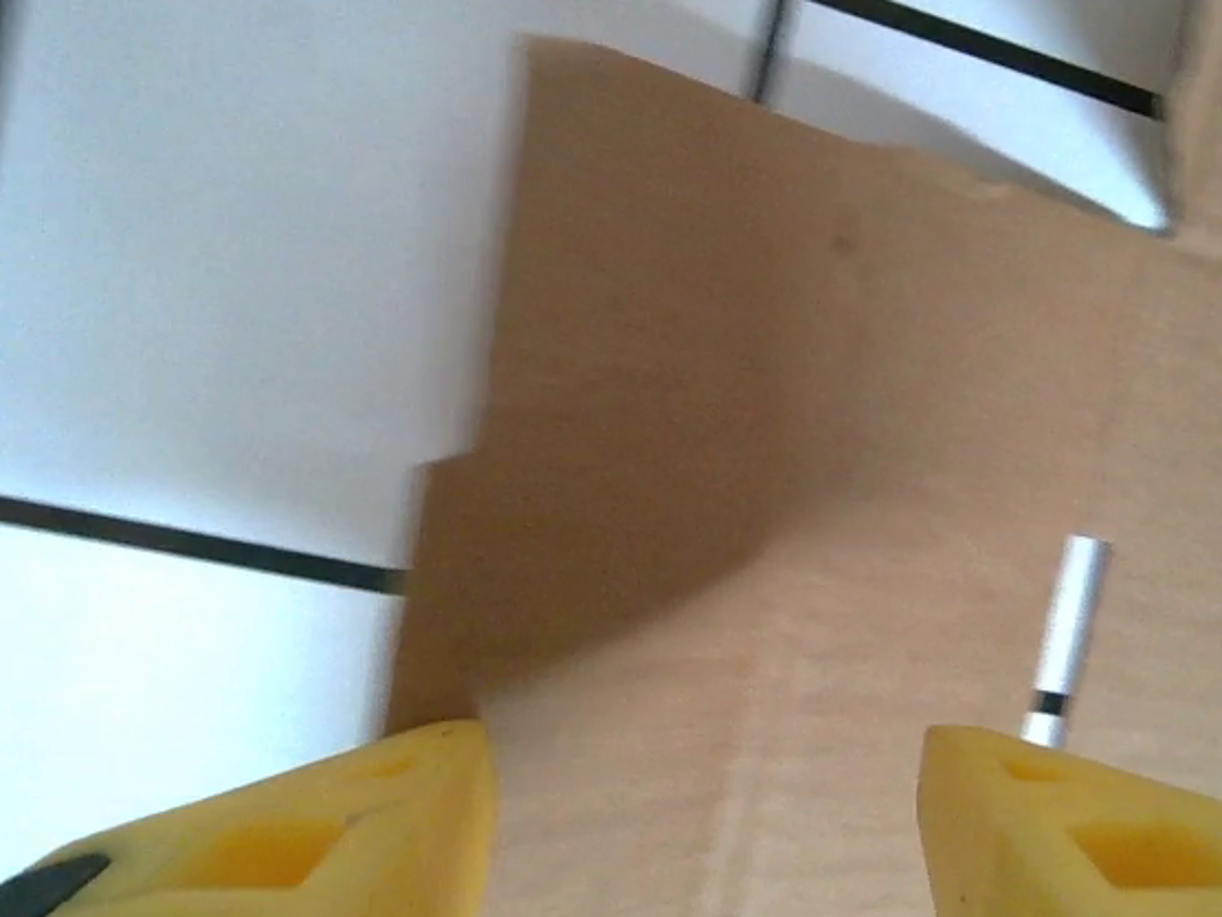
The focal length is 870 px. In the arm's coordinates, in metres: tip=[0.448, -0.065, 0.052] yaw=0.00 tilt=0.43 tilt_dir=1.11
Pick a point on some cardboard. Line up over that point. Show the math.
Cardboard: at (820, 383)
Going straight down, the gripper lands at: (651, 655)
Error right in the image ≈ 0.026 m
Error up in the image ≈ 0.041 m
Image right, in the arm's axes = (cos(yaw), sin(yaw)) = (cos(0.00), sin(0.00)) = (1.000, 0.000)
Image up, in the arm's axes = (-sin(yaw), cos(yaw)) = (0.000, 1.000)
Move = error right · image right + error up · image up = 0.026 · (1.000, 0.000) + 0.041 · (0.000, 1.000) = (0.026, 0.041) m
Target = tip + move = (0.448, -0.065) + (0.026, 0.041) = (0.474, -0.024) m
Distance to move = √(0.026² + 0.041²) = 0.049 m
Already lined up (within 0.02 m)? 0.049 ≥ 0.02, so no
